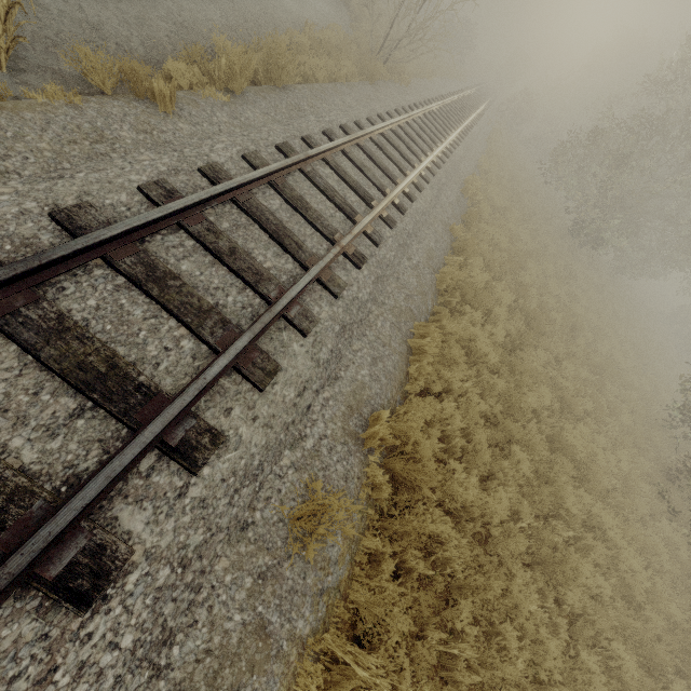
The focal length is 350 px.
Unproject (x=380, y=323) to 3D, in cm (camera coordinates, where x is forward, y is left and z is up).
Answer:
(559, -57, 36)

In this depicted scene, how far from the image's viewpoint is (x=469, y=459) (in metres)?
5.80

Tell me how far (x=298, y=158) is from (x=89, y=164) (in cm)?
312

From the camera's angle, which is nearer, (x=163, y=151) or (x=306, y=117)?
(x=163, y=151)

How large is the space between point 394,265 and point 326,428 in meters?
3.90

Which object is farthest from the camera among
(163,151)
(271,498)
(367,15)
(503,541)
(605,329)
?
(367,15)

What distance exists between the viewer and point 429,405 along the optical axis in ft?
17.7

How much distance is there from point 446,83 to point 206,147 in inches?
1013

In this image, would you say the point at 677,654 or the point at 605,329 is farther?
the point at 605,329

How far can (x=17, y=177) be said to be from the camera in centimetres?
329

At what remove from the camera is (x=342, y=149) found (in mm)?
7547

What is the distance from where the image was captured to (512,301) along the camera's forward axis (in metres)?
10.8

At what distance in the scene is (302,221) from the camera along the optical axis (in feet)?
17.8

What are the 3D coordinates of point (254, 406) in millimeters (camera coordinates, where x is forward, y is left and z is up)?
(3402, 898, -601)

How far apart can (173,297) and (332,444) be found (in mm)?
2273

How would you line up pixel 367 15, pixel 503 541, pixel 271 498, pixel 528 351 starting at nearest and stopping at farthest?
pixel 271 498
pixel 503 541
pixel 528 351
pixel 367 15

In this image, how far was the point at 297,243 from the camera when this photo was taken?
4984 mm

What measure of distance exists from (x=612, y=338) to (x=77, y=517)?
18957mm

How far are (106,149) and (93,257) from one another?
6.14ft

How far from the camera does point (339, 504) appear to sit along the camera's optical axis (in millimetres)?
2938

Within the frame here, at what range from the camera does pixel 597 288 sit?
1978 cm

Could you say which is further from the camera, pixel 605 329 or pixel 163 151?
pixel 605 329

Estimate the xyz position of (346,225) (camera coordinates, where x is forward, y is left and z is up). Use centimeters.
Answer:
(617, -1, 215)
